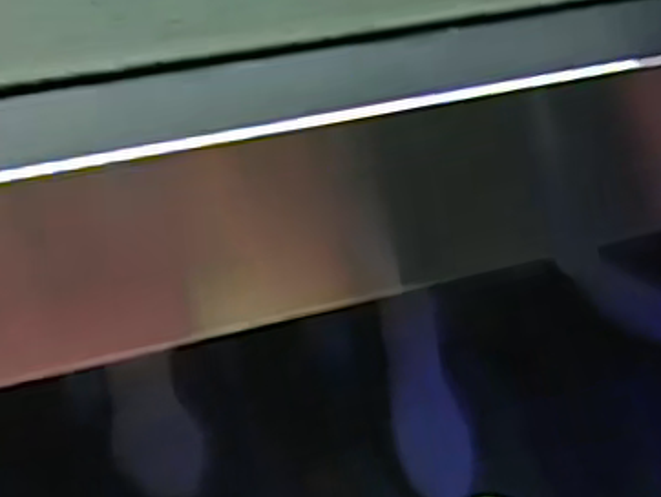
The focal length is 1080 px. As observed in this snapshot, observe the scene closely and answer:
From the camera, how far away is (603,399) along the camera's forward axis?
0.871m

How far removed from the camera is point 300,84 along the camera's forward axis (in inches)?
22.86

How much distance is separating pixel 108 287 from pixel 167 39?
0.379m

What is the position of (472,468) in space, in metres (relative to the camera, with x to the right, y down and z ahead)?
(0.106, 0.163, 0.802)

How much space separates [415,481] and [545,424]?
13.2cm

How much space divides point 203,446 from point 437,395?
0.586 feet

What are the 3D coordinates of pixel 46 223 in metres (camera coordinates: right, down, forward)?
(-0.195, -0.018, 0.762)

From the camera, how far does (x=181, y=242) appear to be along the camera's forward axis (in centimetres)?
77.4

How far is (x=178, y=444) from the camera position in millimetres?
773

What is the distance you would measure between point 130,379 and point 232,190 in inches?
6.72

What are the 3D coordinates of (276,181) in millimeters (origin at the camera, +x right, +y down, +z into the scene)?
(-39, -49, 794)

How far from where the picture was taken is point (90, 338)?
0.774 m

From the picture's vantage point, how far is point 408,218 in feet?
2.803

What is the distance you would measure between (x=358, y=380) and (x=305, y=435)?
0.186 ft

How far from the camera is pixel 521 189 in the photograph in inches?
34.05

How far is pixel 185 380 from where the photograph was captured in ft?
2.773

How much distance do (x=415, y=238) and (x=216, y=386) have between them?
19.3cm

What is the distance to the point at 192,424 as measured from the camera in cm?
79.2
